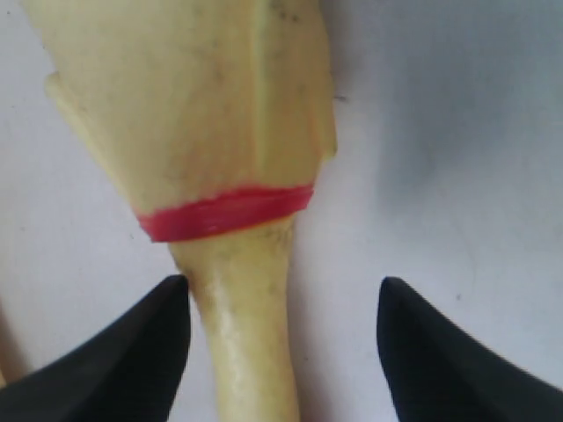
<question>is the camera less than 12 cm away from the spot at (x=42, y=93)
Reply YES or NO.</question>
<answer>NO</answer>
<question>Guess how far the spot at (x=303, y=269) is from the lens. Report lengths in cm.</question>
<answer>17 cm</answer>
<question>The spot at (x=488, y=236) and the spot at (x=280, y=20): which one is nearer to the camera?</question>
<answer>the spot at (x=280, y=20)</answer>
<question>Say how far the spot at (x=280, y=20) is from the spot at (x=487, y=368). Report lengths in cm.</question>
<answer>9 cm</answer>
<question>When you look at this picture and think about how far things are from the camera, which would you say is nearer, the spot at (x=76, y=284) or the spot at (x=233, y=216)?</question>
<answer>the spot at (x=233, y=216)</answer>
<question>Can you tell how far the spot at (x=487, y=368) is from the camera, in cm?</question>
<answer>7 cm</answer>
<question>how far away is the spot at (x=303, y=269) from the spot at (x=488, y=236)
Report lengths in cm.</question>
<answer>7 cm</answer>
